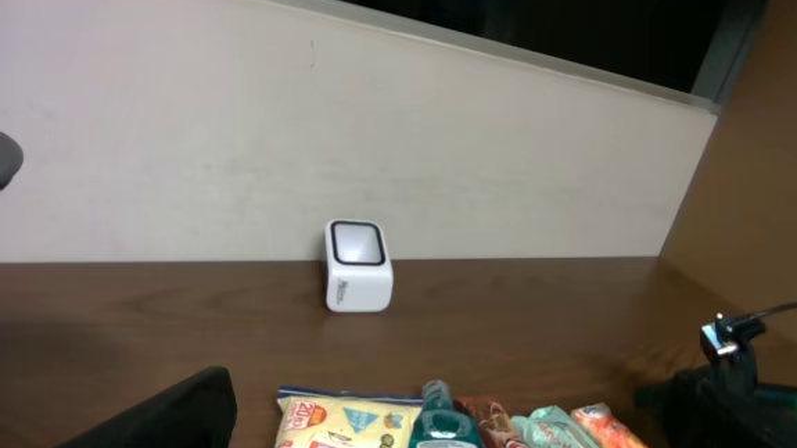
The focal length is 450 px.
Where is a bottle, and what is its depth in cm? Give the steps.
Position in the image: (445, 441)
Endpoints: (413, 432), (478, 432)
Apparent size = 478 - 413 = 65 px
Real size ~ 6.5 cm
Distance = focal length * real size / apparent size = 450 * 6.5 / 65 = 45.0 cm
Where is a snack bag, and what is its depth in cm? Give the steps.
Position in the image: (343, 433)
Endpoints: (277, 434), (408, 444)
Apparent size = sqrt((408 - 277)**2 + (444 - 434)**2) = 131 px
Real size ~ 11.1 cm
Distance = focal length * real size / apparent size = 450 * 11.1 / 131 = 38.1 cm
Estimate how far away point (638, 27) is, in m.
0.83
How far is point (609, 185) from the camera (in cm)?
92.3
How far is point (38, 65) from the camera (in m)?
0.47
